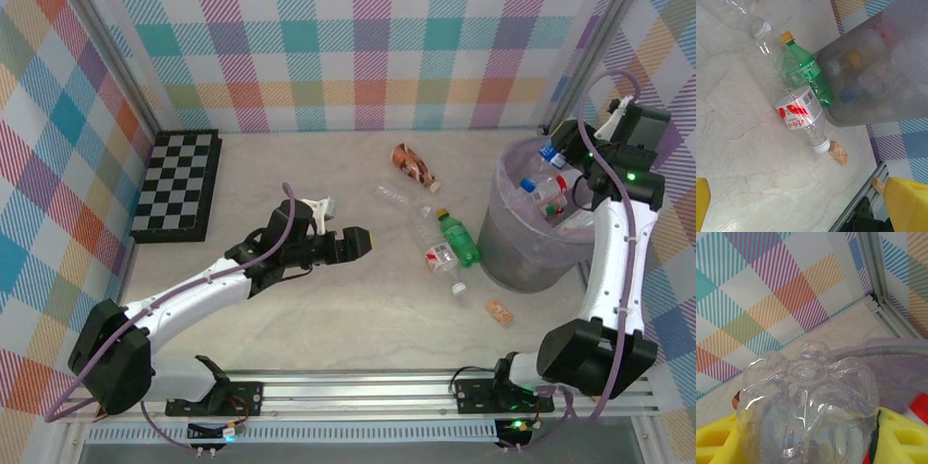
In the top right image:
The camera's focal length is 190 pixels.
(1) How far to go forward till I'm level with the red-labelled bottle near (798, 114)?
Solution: Close to 20.8 centimetres.
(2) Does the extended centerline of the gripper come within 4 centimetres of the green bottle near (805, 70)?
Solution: yes
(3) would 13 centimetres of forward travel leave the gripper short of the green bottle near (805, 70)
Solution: yes
